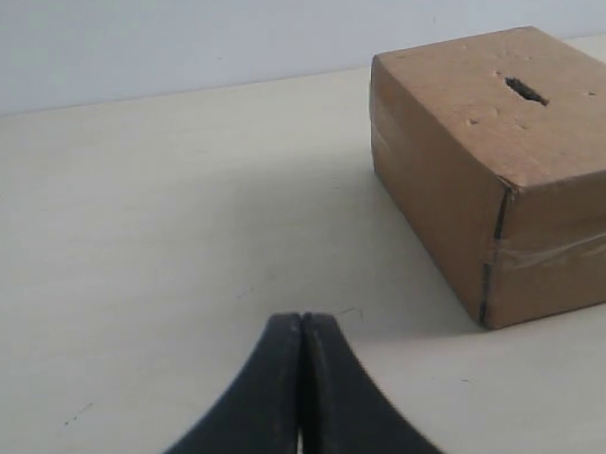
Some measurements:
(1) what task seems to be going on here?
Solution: it's hard to tell, nothing is clearly being handled yet.
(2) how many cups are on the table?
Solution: there aren't any cups in view.
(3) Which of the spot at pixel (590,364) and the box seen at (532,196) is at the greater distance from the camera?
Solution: The spot at pixel (590,364)
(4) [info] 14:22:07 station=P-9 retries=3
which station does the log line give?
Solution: P-9
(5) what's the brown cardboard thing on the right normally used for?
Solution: storing or shipping things
